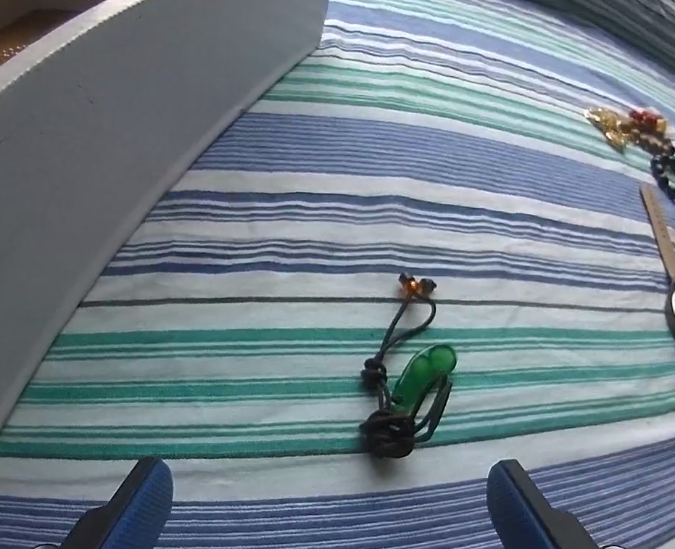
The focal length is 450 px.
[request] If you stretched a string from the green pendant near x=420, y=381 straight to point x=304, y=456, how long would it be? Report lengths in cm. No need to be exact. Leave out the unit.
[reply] 5
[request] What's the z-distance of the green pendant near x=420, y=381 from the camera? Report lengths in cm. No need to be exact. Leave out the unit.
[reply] 16
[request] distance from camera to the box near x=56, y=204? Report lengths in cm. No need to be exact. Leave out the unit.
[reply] 12
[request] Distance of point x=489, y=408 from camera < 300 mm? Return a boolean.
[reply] true
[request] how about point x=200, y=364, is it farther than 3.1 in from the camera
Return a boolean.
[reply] true
